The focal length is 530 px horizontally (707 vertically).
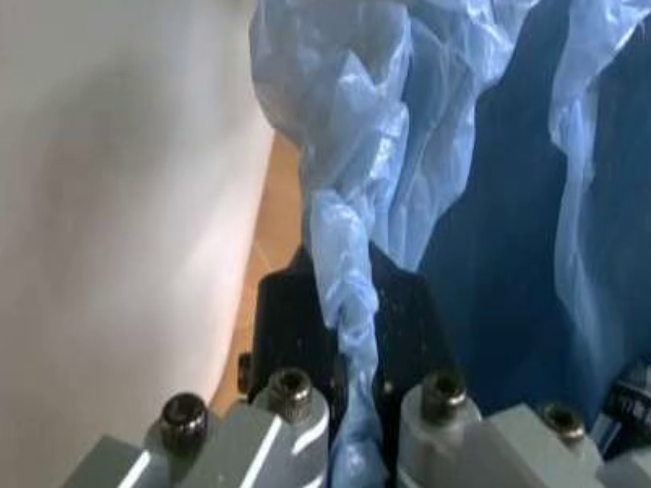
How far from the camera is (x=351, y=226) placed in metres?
0.109

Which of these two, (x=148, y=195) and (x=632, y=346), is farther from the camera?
(x=148, y=195)

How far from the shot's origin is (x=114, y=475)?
0.254 ft

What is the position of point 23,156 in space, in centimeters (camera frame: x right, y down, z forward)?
(-14.1, -3.1, 23.8)

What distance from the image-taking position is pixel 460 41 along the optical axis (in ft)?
0.418

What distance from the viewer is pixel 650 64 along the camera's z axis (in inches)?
7.19

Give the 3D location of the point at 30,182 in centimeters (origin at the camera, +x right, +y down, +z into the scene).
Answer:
(-14.3, -2.3, 24.7)

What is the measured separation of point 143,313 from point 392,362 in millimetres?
265

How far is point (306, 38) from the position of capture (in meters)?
0.127

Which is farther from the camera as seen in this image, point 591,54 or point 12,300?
point 12,300

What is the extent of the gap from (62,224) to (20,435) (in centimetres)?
15.1

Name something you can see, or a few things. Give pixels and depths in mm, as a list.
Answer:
- bag (344, 260): 108 mm

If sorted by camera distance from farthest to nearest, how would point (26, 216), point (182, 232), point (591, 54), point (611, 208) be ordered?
point (182, 232), point (26, 216), point (611, 208), point (591, 54)

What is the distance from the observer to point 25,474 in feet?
1.215

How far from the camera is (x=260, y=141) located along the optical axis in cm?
35.0

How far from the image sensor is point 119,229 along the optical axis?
28.4 centimetres

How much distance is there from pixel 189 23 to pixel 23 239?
0.394 feet
